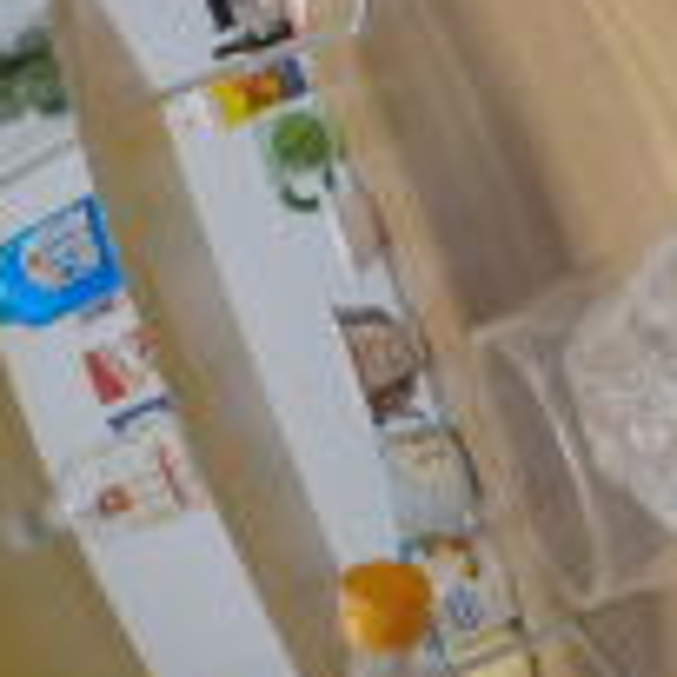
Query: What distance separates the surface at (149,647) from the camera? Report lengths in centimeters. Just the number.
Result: 201.0
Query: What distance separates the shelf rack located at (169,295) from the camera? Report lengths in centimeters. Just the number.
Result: 18.8
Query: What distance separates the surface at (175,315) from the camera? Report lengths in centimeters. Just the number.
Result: 18.8
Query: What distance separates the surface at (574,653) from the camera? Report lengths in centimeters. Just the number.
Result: 39.9
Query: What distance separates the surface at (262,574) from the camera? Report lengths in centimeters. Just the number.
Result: 17.9
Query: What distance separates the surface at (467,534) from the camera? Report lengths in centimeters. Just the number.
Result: 60.0
